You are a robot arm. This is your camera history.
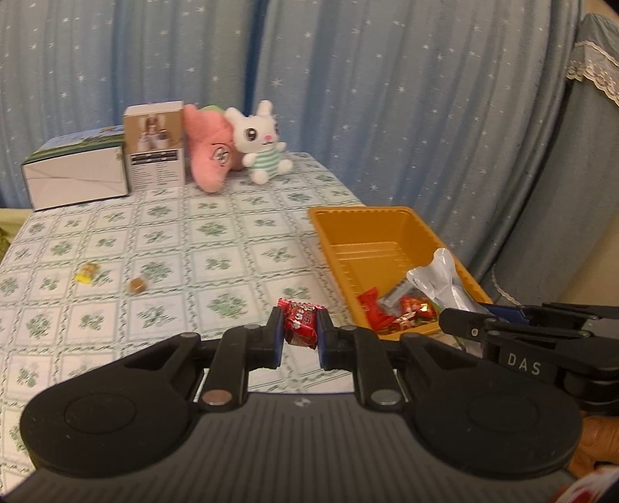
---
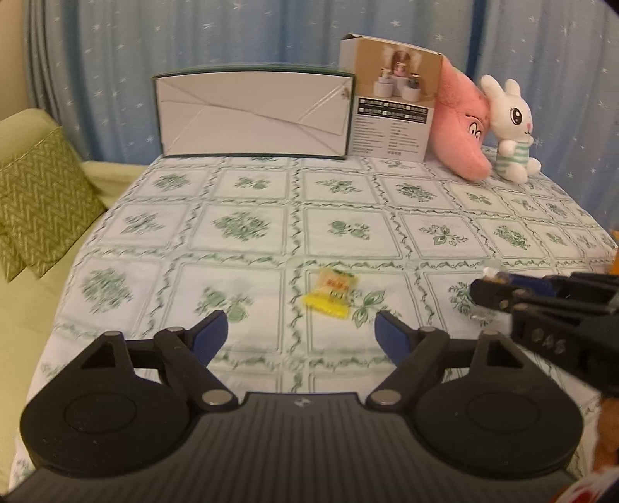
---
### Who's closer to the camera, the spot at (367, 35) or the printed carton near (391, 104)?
the printed carton near (391, 104)

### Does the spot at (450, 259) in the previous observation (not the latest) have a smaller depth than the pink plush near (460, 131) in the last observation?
yes

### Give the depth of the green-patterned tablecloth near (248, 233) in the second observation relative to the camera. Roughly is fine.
roughly 0.26 m

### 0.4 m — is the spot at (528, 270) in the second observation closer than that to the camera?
yes

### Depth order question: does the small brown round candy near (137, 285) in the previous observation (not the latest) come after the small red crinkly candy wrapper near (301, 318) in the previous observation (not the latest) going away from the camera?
yes

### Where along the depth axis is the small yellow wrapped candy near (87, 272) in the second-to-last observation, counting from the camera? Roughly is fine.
roughly 0.37 m

